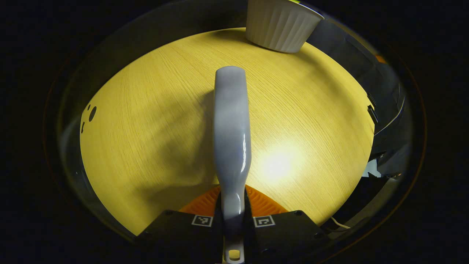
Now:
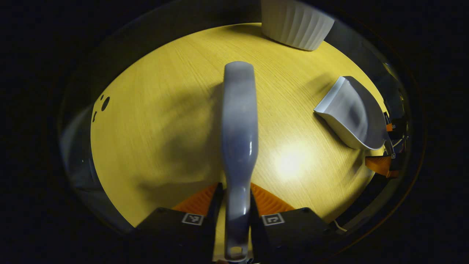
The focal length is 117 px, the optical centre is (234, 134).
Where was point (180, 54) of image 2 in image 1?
[165, 61]
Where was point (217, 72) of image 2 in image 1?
[203, 79]
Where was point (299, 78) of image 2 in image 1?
[282, 81]
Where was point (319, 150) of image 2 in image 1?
[307, 148]
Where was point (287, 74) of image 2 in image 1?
[270, 78]
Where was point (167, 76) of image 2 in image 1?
[153, 84]
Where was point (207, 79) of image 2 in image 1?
[195, 86]
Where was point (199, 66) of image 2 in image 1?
[185, 73]
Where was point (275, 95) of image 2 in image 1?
[260, 98]
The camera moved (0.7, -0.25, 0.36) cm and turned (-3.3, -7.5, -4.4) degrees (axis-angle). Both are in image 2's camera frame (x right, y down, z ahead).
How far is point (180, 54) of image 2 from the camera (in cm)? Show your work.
Match in image 1: (165, 61)
Lens distortion: too large to triangulate
Depth ~ 17.8 cm
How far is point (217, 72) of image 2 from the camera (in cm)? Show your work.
Match in image 1: (203, 79)
Lens distortion: too large to triangulate
Depth ~ 16.6 cm
